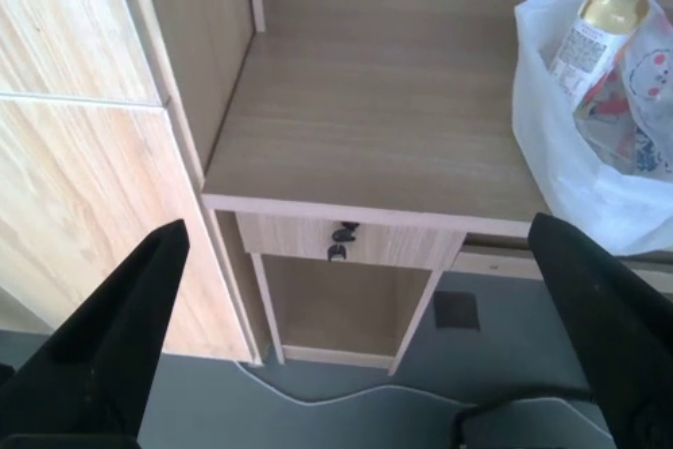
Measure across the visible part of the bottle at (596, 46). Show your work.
Actual span ≈ 6.1 cm
Endpoints: (571, 30), (616, 59)
Apparent span = √((616 - 571)² + (59 - 30)²) = 54 px
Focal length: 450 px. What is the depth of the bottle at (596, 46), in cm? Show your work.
Depth = focal length · actual span / apparent span = 450 · 6.1 / 54 = 50.8 cm
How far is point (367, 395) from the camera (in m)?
1.094
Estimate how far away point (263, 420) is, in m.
1.060
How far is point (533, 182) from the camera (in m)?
0.522
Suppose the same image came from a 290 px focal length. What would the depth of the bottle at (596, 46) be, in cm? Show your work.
Depth = focal length · actual span / apparent span = 290 · 6.1 / 54 = 32.8 cm
